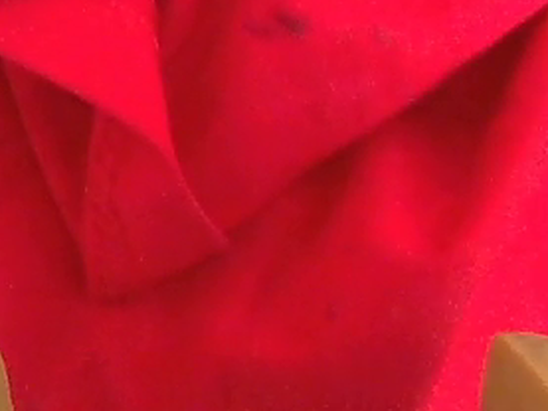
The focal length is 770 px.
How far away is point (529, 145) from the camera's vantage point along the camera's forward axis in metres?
0.119

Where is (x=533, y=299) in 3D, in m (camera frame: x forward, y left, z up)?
(0.133, -0.043, -0.015)

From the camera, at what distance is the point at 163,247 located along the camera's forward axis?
0.112 meters

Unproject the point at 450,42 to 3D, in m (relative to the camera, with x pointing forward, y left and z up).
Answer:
(0.111, -0.025, 0.024)

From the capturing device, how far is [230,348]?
11.8 cm

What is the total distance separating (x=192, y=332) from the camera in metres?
0.118

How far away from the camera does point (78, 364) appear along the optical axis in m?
0.115

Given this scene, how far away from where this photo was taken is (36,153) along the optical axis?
111 mm

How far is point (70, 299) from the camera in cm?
11.5

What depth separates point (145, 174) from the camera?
10.7 cm

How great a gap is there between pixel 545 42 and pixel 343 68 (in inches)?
1.37

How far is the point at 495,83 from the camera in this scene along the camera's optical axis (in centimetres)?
12.3

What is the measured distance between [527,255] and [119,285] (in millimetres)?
67

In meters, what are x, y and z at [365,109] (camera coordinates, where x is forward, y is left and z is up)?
(0.111, -0.013, 0.014)
